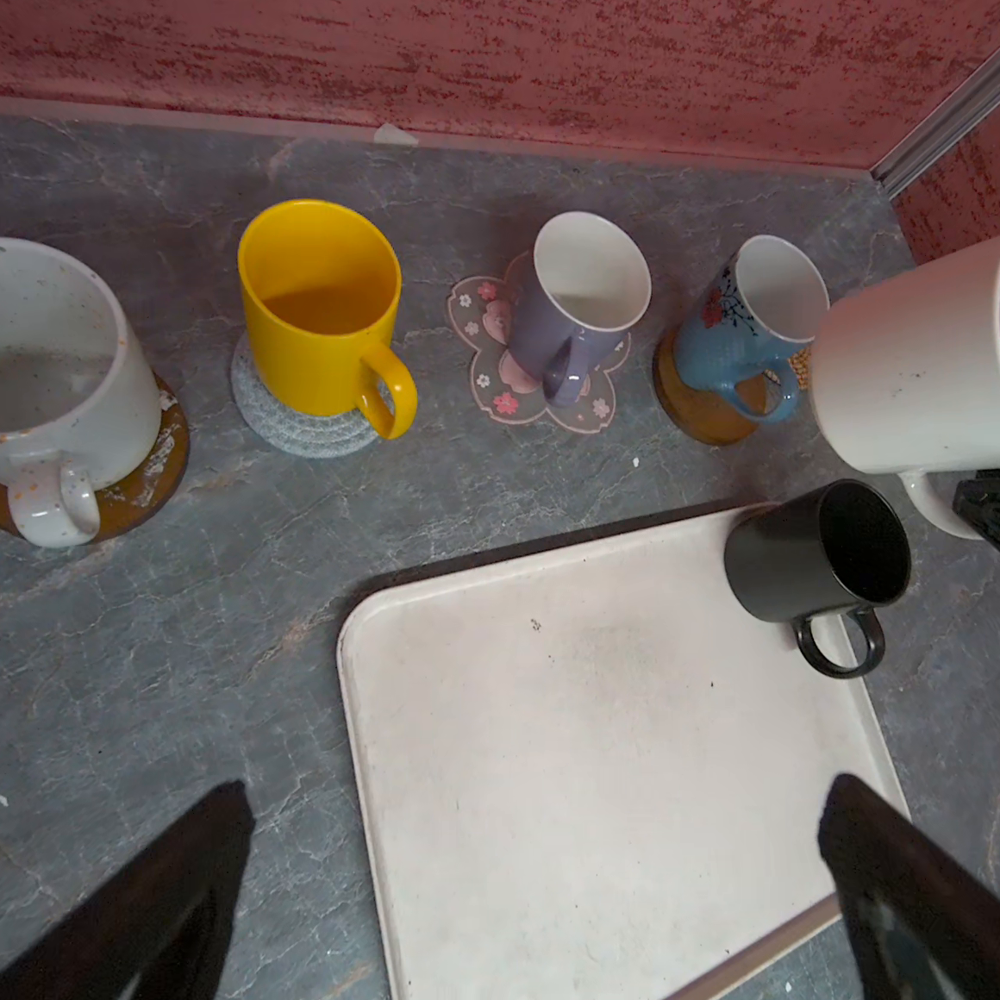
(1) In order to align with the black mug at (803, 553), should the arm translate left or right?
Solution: right
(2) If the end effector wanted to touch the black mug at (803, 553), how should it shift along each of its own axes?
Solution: 7.0 inches to the right, 5.1 inches down, 10.4 inches forward
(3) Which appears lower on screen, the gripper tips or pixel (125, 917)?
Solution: pixel (125, 917)
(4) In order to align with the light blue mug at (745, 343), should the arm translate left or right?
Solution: right
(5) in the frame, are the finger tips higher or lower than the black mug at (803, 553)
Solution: lower
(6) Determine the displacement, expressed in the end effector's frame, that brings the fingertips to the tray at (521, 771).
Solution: 0.3 inches to the left, 9.0 inches down, 7.3 inches forward
